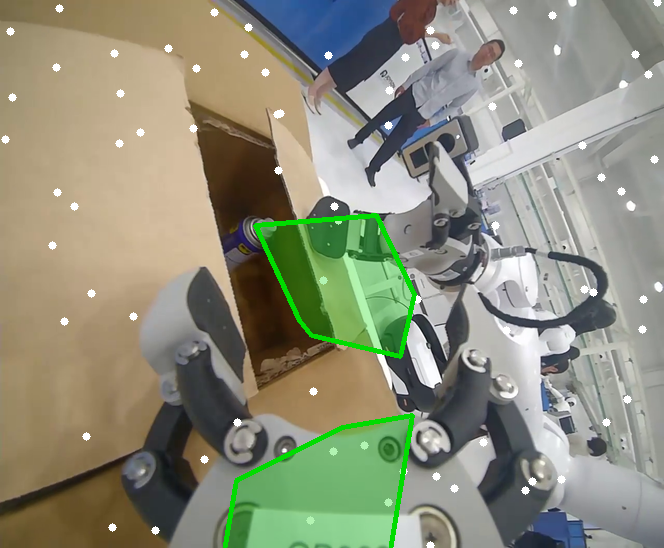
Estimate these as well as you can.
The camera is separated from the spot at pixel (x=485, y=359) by 0.082 metres.
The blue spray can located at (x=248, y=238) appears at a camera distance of 0.268 metres.
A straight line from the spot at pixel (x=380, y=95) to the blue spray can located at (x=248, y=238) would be 3.742 metres long.
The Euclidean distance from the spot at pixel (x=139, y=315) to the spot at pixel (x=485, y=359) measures 0.152 metres.
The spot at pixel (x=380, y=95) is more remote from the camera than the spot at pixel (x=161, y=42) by 2.984 metres.
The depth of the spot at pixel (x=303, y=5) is 1.860 metres.
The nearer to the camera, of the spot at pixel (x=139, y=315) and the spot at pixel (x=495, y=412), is the spot at pixel (x=495, y=412).
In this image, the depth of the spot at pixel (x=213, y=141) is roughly 0.245 metres.
